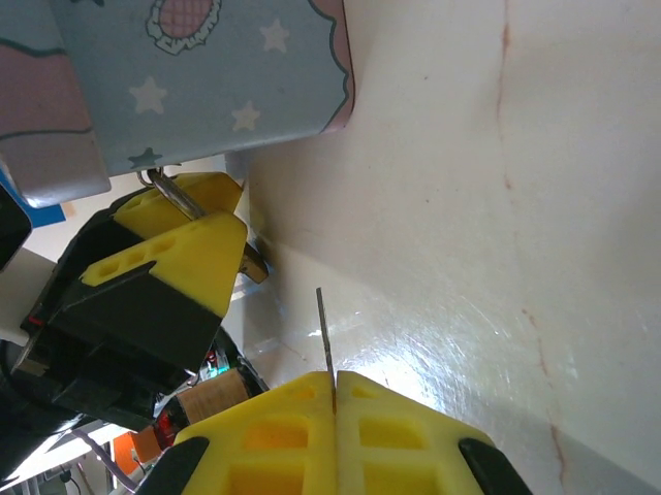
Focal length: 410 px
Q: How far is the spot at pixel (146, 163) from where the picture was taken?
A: 3.4 inches.
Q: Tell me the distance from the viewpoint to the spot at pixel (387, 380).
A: 5.2 inches.
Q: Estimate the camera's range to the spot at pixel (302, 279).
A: 6.7 inches.
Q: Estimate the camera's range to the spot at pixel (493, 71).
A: 2.6 inches.
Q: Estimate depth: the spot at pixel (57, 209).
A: 24.9 inches.
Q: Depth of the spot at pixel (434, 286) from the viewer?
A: 3.8 inches.
